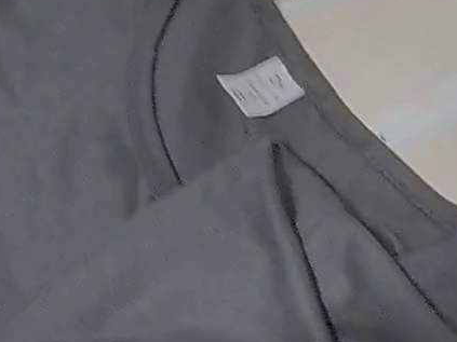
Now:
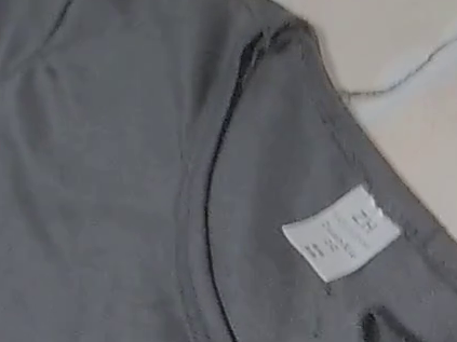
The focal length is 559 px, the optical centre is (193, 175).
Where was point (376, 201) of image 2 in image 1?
[287, 69]
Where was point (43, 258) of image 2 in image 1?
[6, 102]
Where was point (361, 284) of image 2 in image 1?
[271, 124]
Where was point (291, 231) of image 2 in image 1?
[223, 79]
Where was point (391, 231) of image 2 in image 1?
[297, 91]
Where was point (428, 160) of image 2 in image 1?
[329, 44]
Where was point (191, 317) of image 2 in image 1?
[137, 143]
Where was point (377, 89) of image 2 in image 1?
out of view
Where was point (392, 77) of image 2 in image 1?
out of view
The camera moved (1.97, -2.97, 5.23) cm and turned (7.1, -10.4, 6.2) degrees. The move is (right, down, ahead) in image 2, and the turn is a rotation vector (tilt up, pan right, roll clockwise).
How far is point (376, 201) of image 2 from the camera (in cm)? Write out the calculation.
Match in image 1: (287, 69)
Lens distortion: too large to triangulate
Estimated depth ≈ 16.6 cm
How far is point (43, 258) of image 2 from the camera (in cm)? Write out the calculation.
Match in image 1: (6, 102)
Lens distortion: too large to triangulate
Estimated depth ≈ 23.3 cm
